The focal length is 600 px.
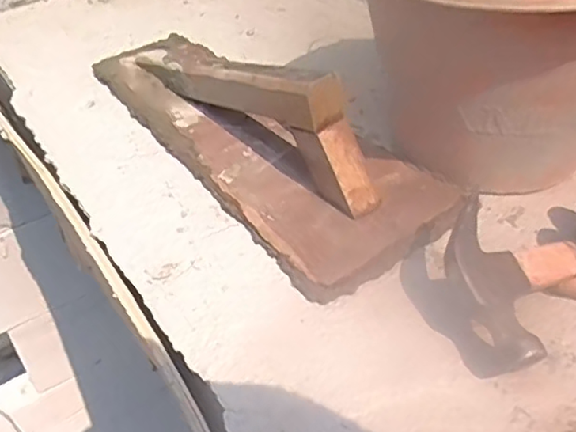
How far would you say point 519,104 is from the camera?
402 millimetres

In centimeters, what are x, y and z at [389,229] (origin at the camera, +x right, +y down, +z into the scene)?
(7.3, 0.9, 43.0)

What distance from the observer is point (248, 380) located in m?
0.35

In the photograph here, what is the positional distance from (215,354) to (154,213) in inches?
5.74

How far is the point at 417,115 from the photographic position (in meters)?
0.46

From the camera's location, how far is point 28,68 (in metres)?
0.66

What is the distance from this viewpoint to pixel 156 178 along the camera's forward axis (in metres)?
0.50

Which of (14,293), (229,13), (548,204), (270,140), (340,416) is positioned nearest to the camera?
(340,416)

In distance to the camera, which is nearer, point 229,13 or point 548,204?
point 548,204

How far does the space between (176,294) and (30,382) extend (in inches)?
38.20

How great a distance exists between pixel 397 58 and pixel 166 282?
0.23 m

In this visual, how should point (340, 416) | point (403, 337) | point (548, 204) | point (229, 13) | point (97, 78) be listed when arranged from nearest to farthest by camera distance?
point (340, 416), point (403, 337), point (548, 204), point (97, 78), point (229, 13)

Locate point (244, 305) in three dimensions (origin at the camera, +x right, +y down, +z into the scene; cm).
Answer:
(-2.9, 5.9, 39.4)

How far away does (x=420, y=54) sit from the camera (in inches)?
16.41

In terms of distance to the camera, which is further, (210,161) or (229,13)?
(229,13)

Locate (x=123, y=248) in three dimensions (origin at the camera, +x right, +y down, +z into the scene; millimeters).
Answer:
(-122, 24, 443)

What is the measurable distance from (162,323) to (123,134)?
22.6 cm

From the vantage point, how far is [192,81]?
537mm

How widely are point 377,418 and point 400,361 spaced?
0.136ft

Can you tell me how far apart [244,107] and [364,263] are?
0.18m

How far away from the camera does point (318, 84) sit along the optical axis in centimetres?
41.0

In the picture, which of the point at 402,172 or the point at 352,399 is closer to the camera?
the point at 352,399

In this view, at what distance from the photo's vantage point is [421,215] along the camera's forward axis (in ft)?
1.45
